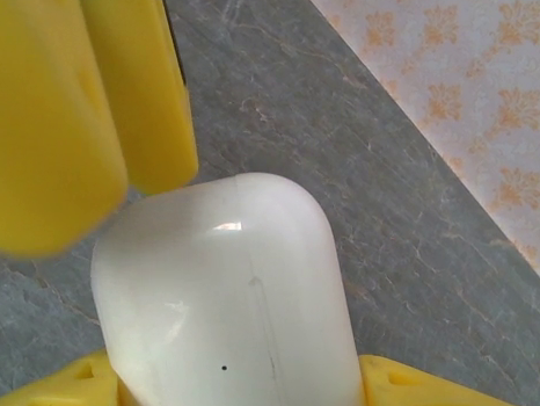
distance from camera to the closed white charging case @ (231, 327): 72 mm.
sensor-to-pixel (148, 287) distance: 73 mm.
range to pixel (429, 69): 608 mm.
lens-to-pixel (468, 379) distance: 425 mm.
depth of pixel (357, 129): 566 mm.
